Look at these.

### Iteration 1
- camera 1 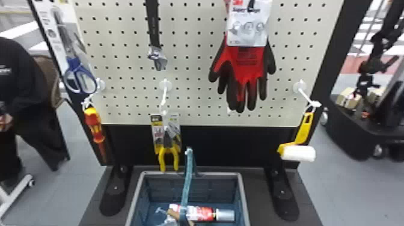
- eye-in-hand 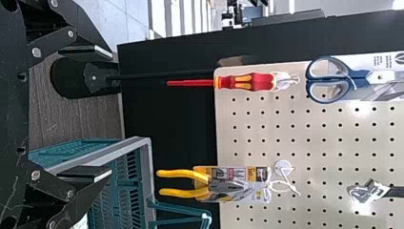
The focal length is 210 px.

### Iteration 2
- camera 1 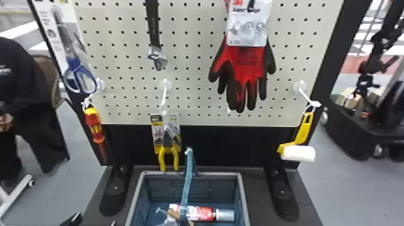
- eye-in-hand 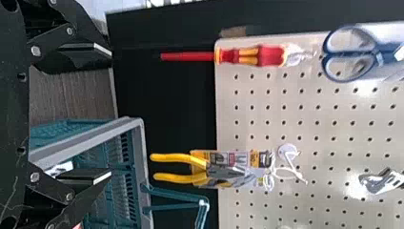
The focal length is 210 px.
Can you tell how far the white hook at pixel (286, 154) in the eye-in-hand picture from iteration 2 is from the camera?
38.7 cm.
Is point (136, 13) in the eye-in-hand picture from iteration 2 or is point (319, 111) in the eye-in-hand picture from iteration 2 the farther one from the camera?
Point (136, 13) in the eye-in-hand picture from iteration 2.
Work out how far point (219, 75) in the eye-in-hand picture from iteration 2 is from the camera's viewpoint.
39.4 cm.
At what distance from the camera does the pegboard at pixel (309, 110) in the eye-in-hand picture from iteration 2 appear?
37.1 cm.
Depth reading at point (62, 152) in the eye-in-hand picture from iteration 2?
22.9 cm.
